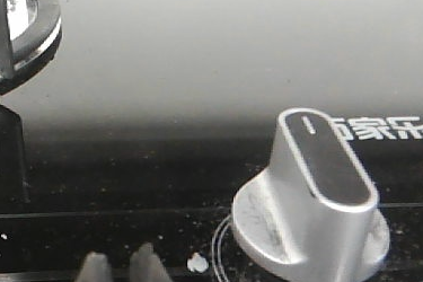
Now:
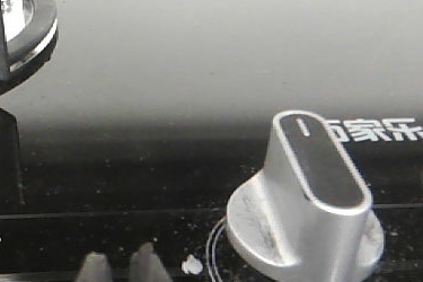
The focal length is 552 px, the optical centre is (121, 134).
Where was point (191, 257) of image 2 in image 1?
[196, 255]
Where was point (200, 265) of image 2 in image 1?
[205, 263]
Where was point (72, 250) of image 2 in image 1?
[78, 249]
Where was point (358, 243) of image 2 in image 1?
[364, 240]
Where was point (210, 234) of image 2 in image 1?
[215, 232]
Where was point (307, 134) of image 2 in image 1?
[313, 132]
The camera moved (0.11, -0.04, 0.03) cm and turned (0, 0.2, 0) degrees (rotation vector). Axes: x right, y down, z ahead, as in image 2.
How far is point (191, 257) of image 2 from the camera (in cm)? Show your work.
Same point in image 1: (196, 255)
Lens distortion: small
Without the rotation = (196, 255) rotated by (0, -0.2, 0) degrees = (194, 255)
Shift in x = 194 − 191 = 3 px, too small to triangulate
Depth by eye ≈ 16.8 cm
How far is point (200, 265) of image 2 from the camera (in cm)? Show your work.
Same point in image 1: (205, 263)
Lens distortion: small
Without the rotation = (205, 263) rotated by (0, -0.2, 0) degrees = (203, 263)
Shift in x = 203 − 200 = 3 px, too small to triangulate
Depth by eye ≈ 16.5 cm
